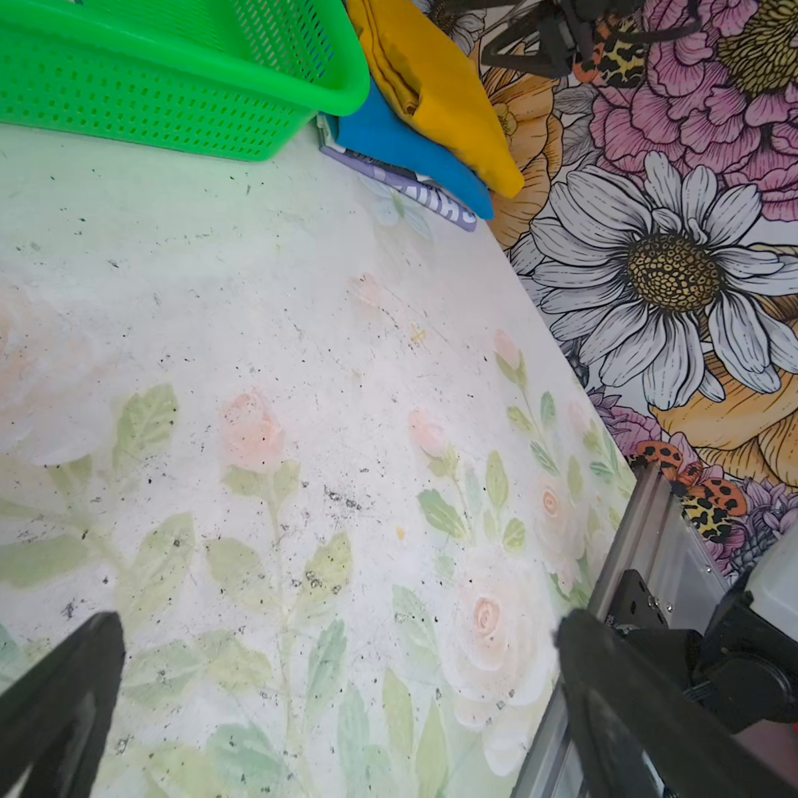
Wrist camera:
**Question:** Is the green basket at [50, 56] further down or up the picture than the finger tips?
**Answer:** Up

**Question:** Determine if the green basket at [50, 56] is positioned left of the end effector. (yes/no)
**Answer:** Yes

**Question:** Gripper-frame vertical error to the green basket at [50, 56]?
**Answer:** 12.3 centimeters up

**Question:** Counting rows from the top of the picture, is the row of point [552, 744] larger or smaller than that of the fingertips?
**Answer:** Larger

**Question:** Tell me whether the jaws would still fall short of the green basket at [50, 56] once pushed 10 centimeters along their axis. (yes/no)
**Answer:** Yes

